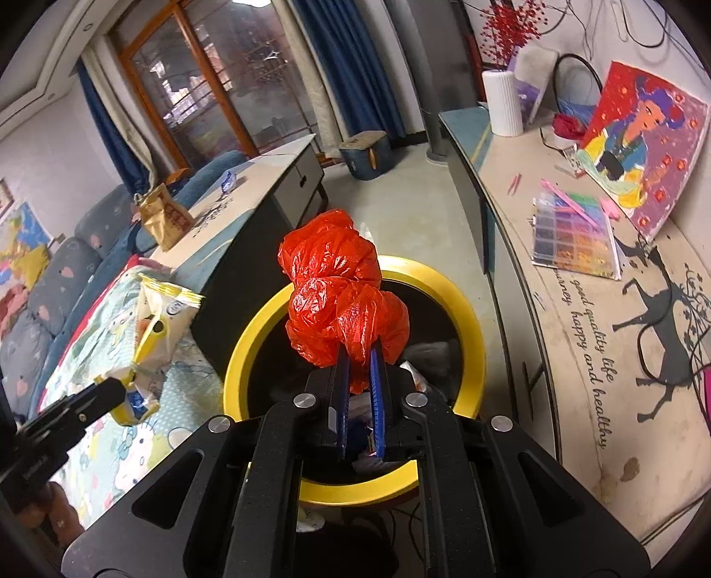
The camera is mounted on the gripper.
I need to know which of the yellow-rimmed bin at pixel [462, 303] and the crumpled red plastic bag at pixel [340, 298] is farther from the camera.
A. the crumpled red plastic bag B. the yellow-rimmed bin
B
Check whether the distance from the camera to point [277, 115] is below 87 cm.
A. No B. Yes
A
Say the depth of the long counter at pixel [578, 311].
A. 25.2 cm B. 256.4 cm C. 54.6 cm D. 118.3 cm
A
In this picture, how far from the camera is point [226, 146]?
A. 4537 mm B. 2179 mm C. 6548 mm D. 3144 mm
B
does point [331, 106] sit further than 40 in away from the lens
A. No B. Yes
B
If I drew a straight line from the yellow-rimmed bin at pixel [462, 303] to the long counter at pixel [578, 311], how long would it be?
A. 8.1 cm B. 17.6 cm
B
